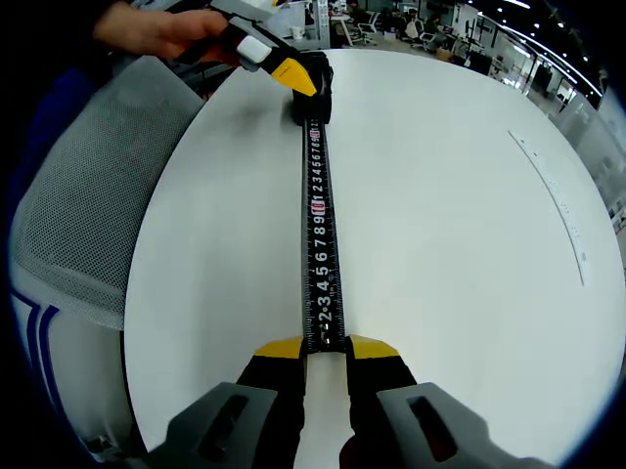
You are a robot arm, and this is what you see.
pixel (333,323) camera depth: 115 mm.
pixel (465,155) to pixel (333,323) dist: 243 mm.
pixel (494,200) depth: 166 mm.
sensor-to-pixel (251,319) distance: 139 mm.
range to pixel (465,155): 195 mm.
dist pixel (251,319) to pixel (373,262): 99 mm.
